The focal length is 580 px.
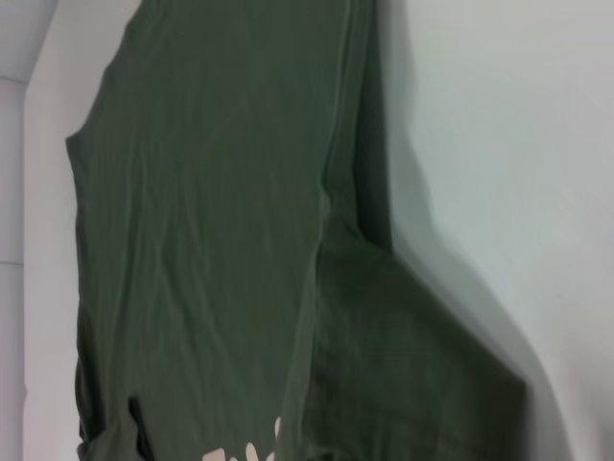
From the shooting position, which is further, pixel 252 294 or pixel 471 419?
pixel 252 294

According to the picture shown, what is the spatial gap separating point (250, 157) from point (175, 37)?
0.674 ft

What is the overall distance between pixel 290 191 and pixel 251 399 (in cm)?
12.7

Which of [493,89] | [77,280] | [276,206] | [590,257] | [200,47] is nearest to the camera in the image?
[590,257]

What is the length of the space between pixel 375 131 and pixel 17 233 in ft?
2.933

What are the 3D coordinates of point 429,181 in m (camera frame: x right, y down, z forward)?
(0.051, -0.022, 0.256)

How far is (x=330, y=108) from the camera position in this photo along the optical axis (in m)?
0.323

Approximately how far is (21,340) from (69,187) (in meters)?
0.300

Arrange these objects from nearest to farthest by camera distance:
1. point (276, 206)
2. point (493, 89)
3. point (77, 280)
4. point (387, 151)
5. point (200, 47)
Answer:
point (493, 89)
point (387, 151)
point (276, 206)
point (200, 47)
point (77, 280)

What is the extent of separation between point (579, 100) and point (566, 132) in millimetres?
11

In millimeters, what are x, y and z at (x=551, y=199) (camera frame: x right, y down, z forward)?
(85, -12, 208)

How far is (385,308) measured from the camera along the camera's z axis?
243 mm

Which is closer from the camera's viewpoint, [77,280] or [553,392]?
[553,392]

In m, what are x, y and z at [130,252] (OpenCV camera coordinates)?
(-0.172, 0.019, 0.553)

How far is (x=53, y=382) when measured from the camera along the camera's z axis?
736mm

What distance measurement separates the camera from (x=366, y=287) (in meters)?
0.253

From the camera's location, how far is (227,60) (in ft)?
1.432

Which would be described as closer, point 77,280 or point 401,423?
point 401,423

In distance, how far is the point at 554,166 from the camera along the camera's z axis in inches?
8.23

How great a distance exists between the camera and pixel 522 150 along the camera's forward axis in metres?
0.221

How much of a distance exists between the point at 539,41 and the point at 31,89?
1.069 metres

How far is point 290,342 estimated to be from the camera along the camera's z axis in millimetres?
327

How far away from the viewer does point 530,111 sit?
8.66 inches
